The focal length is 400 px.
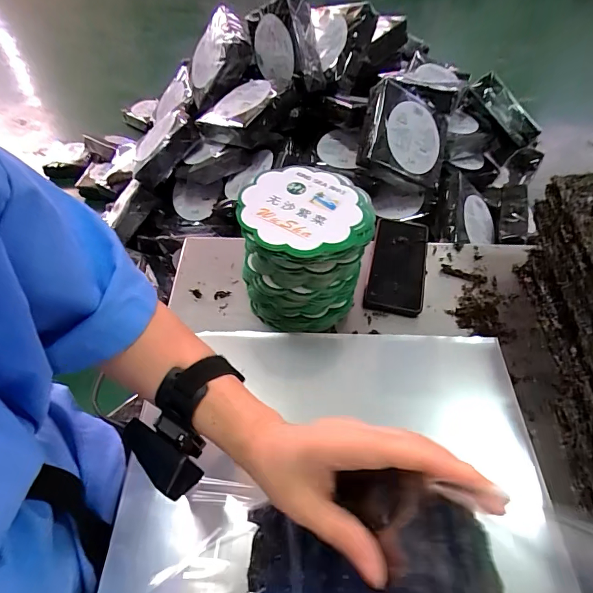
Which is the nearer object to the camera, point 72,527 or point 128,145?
point 72,527

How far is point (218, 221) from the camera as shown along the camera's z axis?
102.9 cm

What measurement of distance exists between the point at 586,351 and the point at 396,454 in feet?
1.08

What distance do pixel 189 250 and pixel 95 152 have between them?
50.86 inches

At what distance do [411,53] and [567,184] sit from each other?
84.8 centimetres

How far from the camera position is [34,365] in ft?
0.84

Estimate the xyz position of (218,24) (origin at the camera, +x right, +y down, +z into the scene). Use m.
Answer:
(-0.196, -0.687, 1.010)

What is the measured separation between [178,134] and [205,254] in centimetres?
54.8

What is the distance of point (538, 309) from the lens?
0.52m

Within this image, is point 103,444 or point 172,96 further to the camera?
point 172,96

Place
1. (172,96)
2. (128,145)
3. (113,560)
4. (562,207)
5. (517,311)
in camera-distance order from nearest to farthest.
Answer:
1. (113,560)
2. (562,207)
3. (517,311)
4. (172,96)
5. (128,145)

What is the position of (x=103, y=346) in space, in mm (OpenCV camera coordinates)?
(-149, 38, 307)

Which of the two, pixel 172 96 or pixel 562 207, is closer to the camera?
pixel 562 207

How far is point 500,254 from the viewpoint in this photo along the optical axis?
58.4 centimetres

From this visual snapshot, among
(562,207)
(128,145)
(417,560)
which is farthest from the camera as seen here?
(128,145)

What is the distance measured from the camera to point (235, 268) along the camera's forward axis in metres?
0.57

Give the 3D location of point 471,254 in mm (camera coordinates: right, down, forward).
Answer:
(258, -61, 587)

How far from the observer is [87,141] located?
157.5 centimetres

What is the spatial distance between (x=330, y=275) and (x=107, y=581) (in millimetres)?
387

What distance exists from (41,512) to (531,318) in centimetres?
56.1

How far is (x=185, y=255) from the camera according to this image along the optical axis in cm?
57.6

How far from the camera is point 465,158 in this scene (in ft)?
3.25

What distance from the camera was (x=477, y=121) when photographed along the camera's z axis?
105.2 cm
